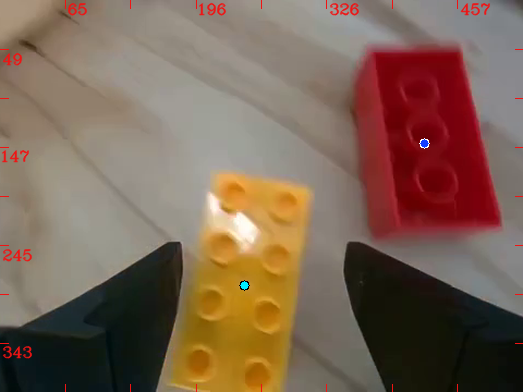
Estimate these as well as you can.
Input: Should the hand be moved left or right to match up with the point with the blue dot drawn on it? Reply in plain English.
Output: Right, as far as I can tell.
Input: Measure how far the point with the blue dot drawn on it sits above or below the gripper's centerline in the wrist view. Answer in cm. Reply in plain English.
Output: You need 3.4 cm up.
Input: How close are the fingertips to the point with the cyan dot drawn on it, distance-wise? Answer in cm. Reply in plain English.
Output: approx 1.3 cm
